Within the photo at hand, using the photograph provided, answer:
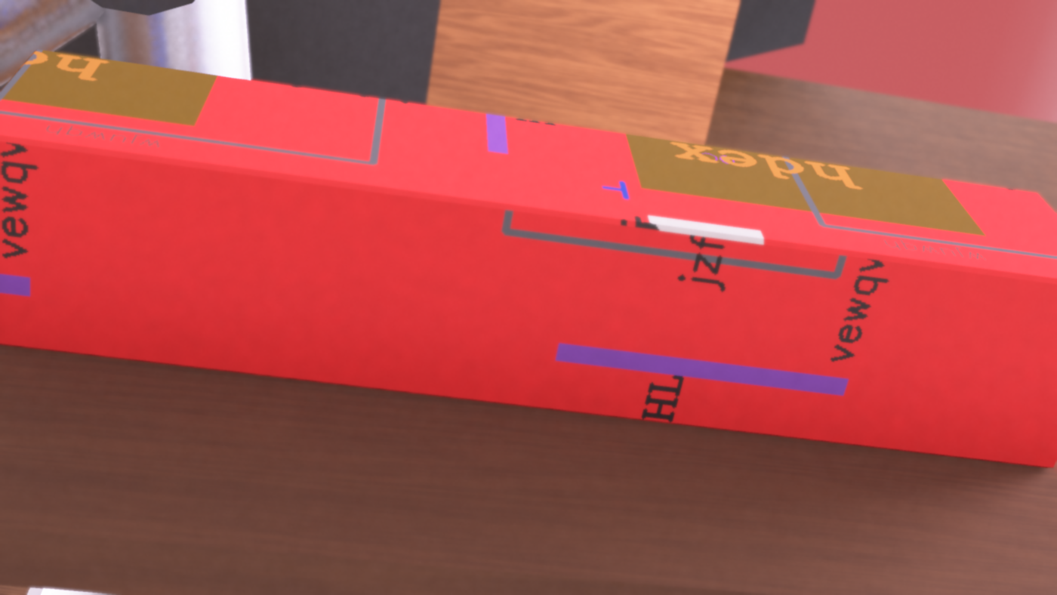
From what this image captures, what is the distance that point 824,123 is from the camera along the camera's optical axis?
4.67 meters

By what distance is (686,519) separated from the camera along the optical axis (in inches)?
9.15

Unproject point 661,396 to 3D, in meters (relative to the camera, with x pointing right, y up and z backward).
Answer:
(0.025, -0.019, -0.254)

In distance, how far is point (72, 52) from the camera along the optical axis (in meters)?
2.96

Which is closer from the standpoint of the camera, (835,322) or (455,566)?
(455,566)

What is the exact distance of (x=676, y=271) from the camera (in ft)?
0.79

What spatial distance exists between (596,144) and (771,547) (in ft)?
0.28

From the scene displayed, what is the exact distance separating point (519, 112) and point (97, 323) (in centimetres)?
162.3

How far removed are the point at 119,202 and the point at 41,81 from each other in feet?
0.12

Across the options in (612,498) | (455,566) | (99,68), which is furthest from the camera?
(99,68)

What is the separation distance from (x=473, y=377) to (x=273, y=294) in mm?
40

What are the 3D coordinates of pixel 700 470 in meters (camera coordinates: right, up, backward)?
(0.031, -0.031, -0.246)

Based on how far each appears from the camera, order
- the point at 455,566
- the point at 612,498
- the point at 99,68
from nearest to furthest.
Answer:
the point at 455,566, the point at 612,498, the point at 99,68

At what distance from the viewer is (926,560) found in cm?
23.4

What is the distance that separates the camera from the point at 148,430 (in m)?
0.23

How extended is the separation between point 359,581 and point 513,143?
0.301 ft

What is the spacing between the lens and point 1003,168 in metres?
4.57

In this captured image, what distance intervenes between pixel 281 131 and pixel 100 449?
65mm

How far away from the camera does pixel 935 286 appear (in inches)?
9.67

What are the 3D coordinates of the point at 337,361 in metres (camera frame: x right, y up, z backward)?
(-0.035, -0.012, -0.247)

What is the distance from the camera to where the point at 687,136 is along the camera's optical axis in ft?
6.10

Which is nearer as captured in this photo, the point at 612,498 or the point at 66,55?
the point at 612,498
